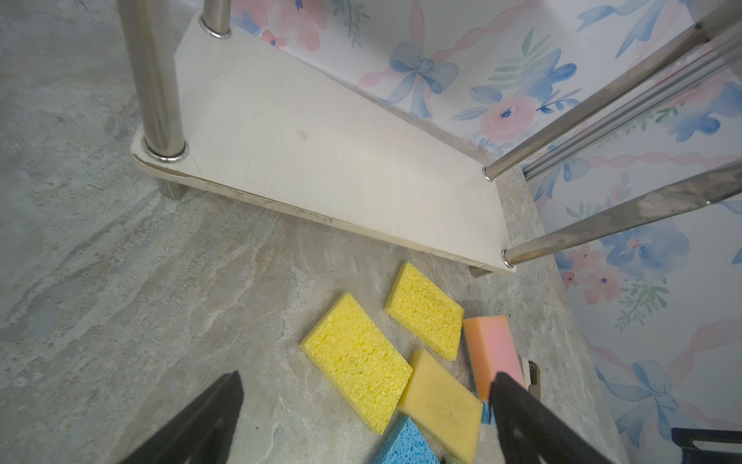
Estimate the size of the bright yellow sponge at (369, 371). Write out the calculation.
Actual size ≈ 12.2 cm
Opposite edges: (322, 317), (396, 403)
Size in pixels = sqrt((396 - 322)^2 + (403 - 317)^2) = 113 px
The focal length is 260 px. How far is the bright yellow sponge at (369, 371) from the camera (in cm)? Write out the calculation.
Depth = focal length * actual size / size in pixels = 260 * 12.2 / 113 = 28.1 cm
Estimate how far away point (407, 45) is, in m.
0.449
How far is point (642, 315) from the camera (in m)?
0.563
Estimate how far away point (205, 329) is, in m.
0.235
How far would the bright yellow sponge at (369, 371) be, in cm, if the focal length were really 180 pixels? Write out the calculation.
Depth = focal length * actual size / size in pixels = 180 * 12.2 / 113 = 19.4 cm
